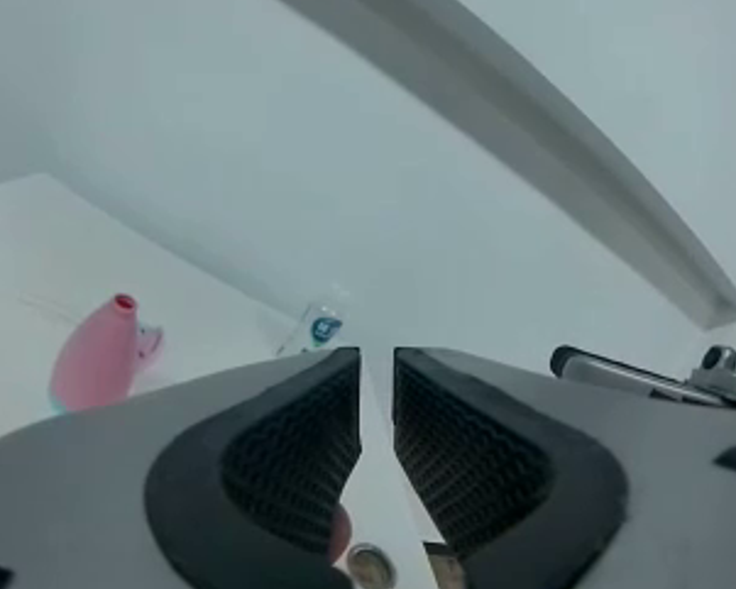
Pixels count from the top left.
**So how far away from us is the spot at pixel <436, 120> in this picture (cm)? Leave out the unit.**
74.1

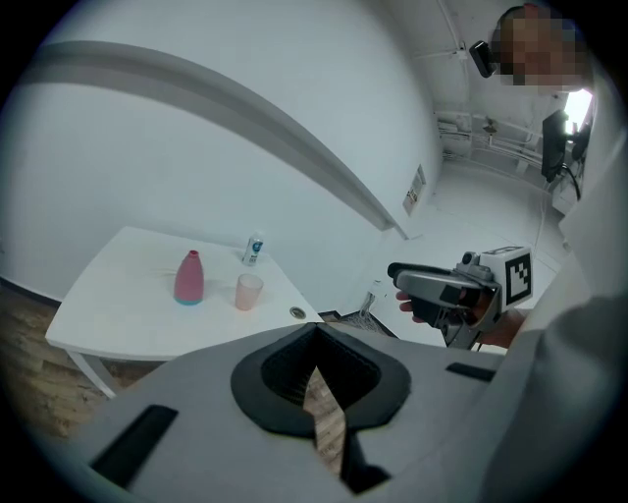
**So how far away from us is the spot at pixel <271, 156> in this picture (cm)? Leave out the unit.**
71.9

